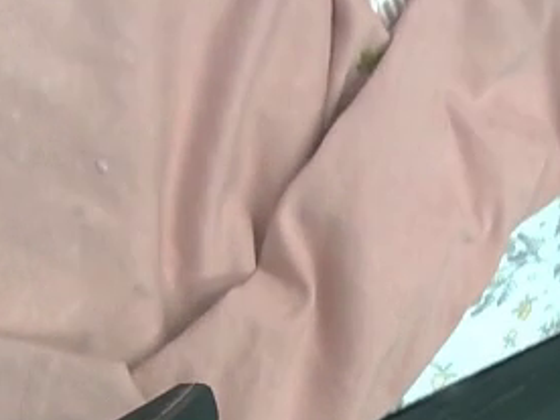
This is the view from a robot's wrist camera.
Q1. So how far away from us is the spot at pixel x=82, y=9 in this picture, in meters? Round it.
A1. 0.27 meters

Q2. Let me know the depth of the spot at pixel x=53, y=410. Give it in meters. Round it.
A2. 0.25 meters

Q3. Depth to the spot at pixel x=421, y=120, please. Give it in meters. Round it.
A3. 0.34 meters

